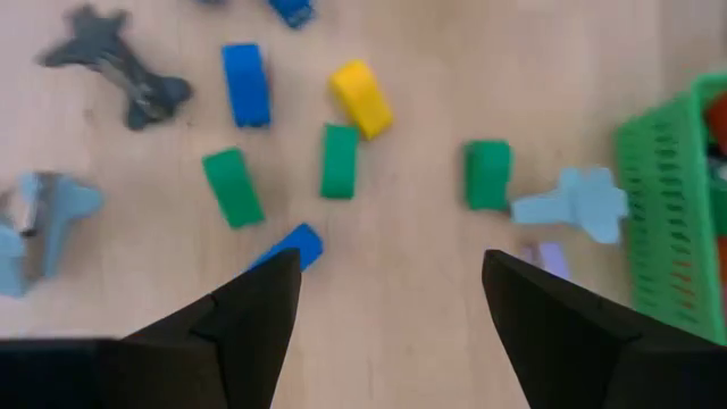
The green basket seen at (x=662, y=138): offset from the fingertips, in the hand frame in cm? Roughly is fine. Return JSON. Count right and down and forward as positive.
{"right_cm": 14, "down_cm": -2, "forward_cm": 9}

